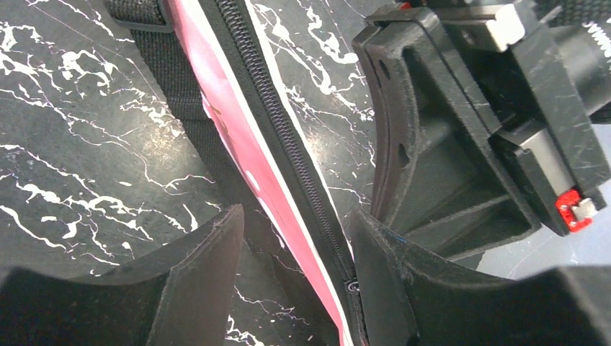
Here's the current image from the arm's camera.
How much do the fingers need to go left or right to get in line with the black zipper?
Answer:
Estimate: 0.004m to the left.
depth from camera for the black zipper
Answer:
The camera is 0.130m from the black zipper.
